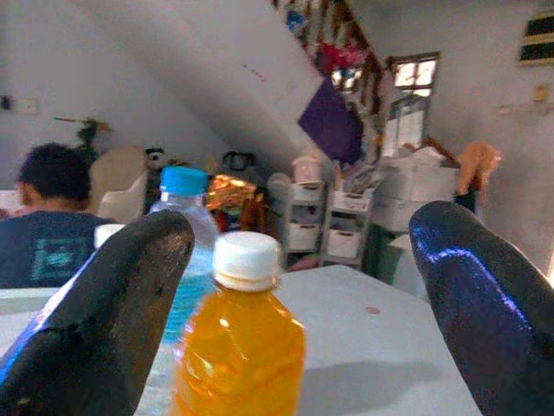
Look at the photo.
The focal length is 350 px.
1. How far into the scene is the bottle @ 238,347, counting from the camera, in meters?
0.146m
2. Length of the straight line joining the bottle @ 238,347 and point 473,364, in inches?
3.8in
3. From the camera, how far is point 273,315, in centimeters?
15.4cm
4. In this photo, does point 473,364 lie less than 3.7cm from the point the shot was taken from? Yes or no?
no
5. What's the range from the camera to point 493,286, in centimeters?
6.3cm
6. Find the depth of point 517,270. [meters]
0.063m
